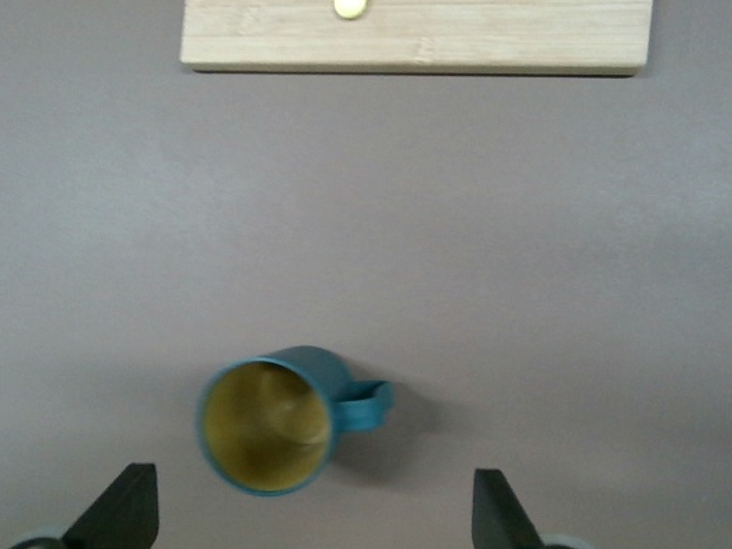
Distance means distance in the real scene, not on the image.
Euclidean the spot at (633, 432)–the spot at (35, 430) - 46.7 centimeters
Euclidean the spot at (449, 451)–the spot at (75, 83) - 42.0 centimeters
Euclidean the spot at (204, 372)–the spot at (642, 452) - 32.1 centimeters
